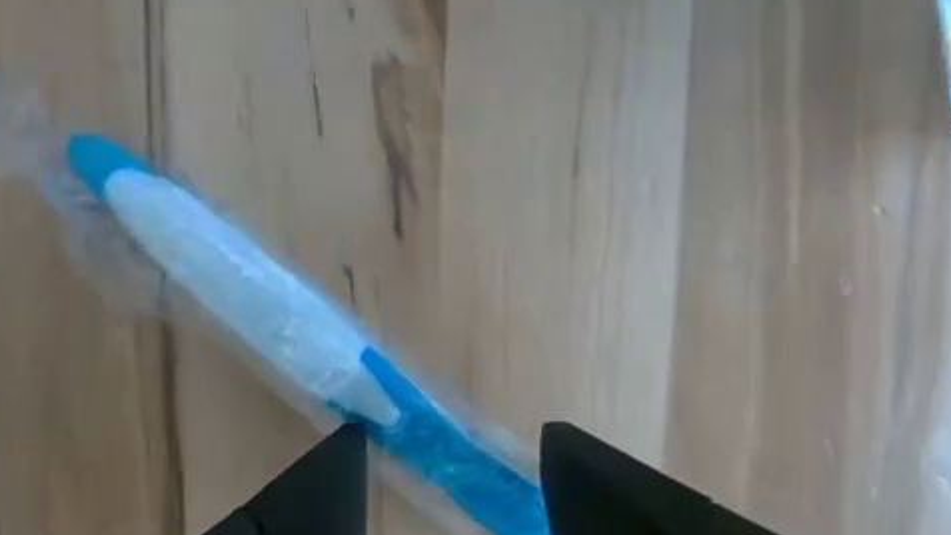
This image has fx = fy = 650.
The distance between the lens and the wrapped blue toothbrush @ x=290, y=366 is 107 mm.
For alignment with the wrapped blue toothbrush @ x=290, y=366, the direction of travel is left.
